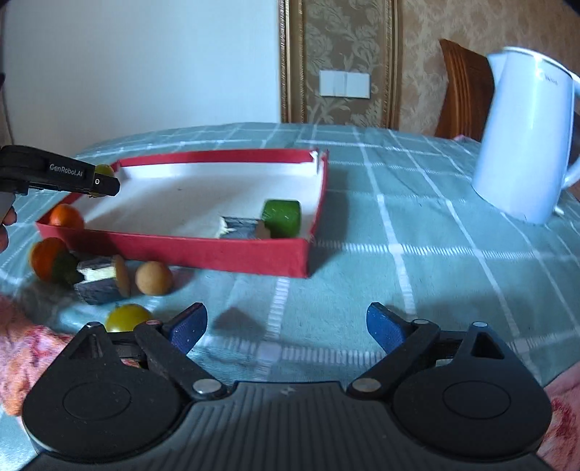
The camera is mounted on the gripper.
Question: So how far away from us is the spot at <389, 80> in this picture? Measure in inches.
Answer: Roughly 30.8 in.

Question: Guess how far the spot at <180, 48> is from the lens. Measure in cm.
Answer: The depth is 69.7 cm.

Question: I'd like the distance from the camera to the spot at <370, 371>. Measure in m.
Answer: Looks like 0.062 m.

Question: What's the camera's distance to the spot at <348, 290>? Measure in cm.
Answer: Close to 18.6 cm.

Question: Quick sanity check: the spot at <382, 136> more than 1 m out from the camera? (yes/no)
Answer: No.

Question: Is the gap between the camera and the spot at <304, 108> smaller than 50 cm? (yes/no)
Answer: No.

